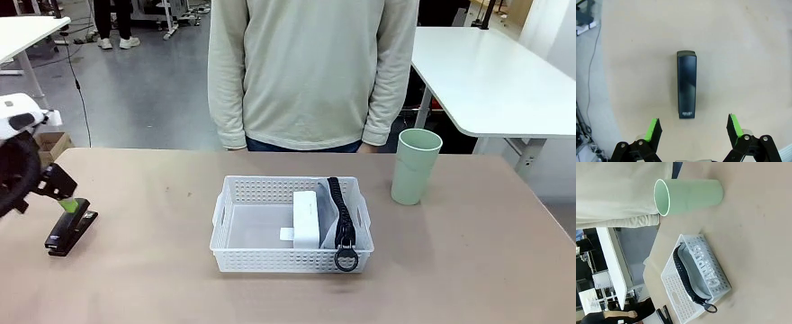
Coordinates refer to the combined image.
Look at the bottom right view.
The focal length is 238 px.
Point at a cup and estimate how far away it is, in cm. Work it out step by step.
Location: (691, 197)
Endpoints: (688, 179), (688, 210)
Span in pixels = 210 - 179 = 31 px
True span ≈ 6.8 cm
Depth = focal length * true span / span in pixels = 238 * 6.8 / 31 = 52.2 cm
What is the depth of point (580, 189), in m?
0.677
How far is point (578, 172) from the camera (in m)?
0.643
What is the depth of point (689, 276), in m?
0.616
